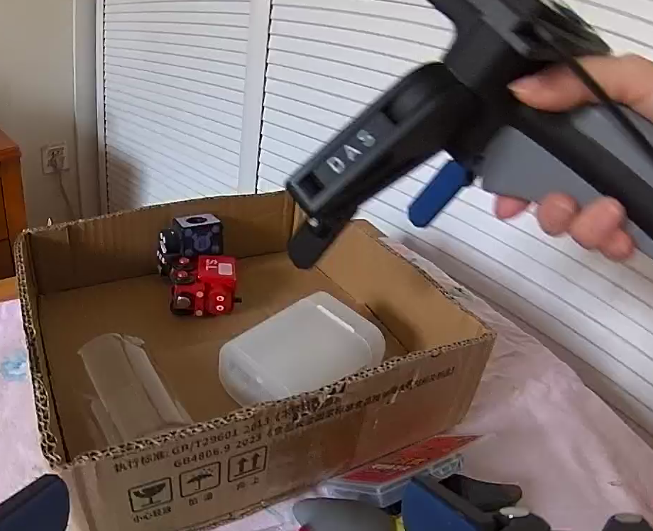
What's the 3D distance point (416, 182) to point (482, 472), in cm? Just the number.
43.8
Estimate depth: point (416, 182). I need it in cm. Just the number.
67.6
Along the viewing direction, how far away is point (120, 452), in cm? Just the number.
18.7
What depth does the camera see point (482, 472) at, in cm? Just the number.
30.7
